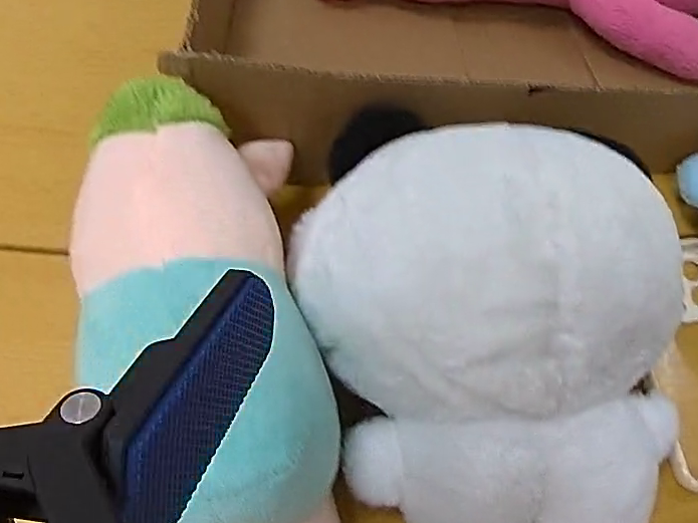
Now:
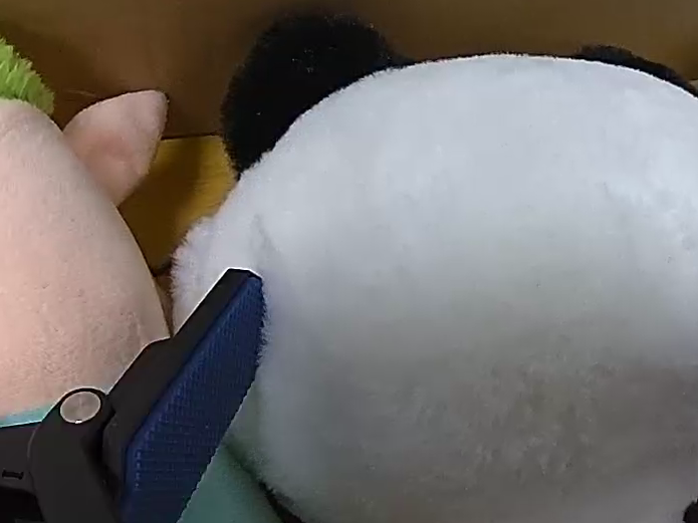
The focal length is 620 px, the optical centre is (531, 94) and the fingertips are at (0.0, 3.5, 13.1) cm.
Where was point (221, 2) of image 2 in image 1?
[336, 93]
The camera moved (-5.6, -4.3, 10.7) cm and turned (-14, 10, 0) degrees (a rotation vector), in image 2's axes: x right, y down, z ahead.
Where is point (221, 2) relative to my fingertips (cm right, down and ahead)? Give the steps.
Same point in image 1: (336, 93)
Lens distortion: too large to triangulate
Depth ~ 14.3 cm
Right of the camera ~ -7.9 cm
Down from the camera ~ -2.3 cm
Offset = (right, down, depth) - fingertips = (-7.9, -2.3, 14.3) - (0.0, 3.5, 13.1) = (-7.9, -5.8, 1.2) cm
Between the fingers? no
